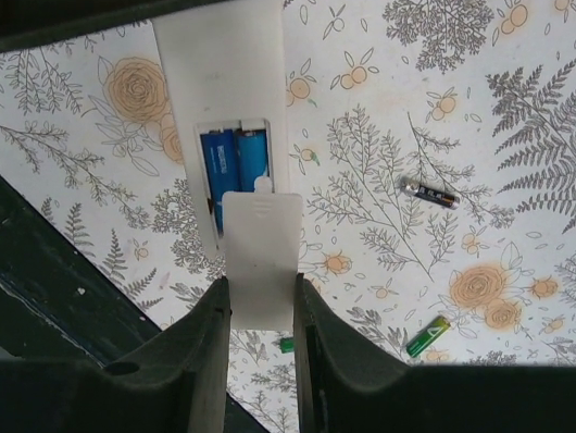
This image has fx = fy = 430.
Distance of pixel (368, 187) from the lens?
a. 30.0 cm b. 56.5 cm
a.
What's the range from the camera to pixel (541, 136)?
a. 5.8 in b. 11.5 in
b.
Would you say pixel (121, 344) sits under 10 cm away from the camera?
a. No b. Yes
a.
